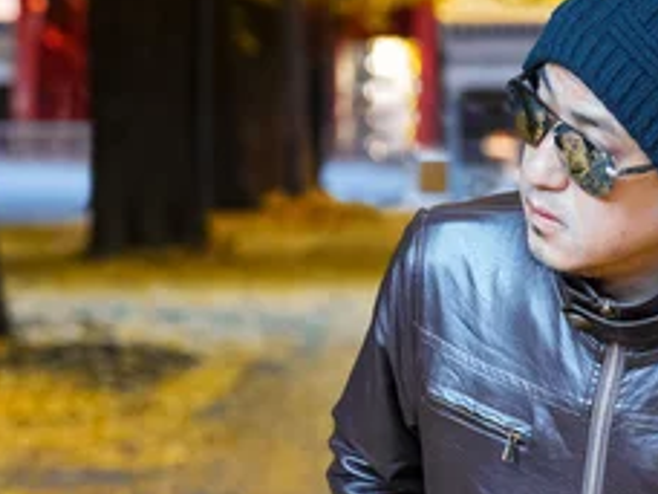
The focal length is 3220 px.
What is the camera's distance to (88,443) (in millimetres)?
14721

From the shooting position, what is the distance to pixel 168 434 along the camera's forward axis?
50.0 ft

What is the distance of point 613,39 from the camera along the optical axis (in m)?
3.05

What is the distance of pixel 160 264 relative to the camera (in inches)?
1204

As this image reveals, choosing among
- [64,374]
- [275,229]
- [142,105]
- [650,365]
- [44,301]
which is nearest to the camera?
[650,365]

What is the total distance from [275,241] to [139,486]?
24119 mm

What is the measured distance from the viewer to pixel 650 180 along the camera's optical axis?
3035mm

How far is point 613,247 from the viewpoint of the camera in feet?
9.95

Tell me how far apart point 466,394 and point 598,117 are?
12.3 inches

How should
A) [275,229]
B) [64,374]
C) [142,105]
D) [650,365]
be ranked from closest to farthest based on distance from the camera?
[650,365], [64,374], [142,105], [275,229]

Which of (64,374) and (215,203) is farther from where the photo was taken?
(215,203)

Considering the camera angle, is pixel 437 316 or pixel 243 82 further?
pixel 243 82

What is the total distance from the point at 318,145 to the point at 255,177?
11.8 meters

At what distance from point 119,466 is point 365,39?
59.1 metres

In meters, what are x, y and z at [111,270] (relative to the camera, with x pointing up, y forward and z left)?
(-0.21, 29.80, 2.02)

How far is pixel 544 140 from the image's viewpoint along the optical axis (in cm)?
308

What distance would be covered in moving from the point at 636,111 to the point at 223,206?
4049 cm

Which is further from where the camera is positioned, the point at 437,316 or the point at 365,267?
the point at 365,267

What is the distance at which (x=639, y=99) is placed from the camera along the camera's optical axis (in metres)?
3.02

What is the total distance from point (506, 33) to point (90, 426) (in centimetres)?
6428

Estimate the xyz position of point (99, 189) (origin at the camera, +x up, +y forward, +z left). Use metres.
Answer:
(0.57, 31.86, 2.27)

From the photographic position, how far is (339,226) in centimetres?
4194

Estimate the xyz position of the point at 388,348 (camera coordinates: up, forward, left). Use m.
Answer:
(-0.10, 3.28, -0.06)
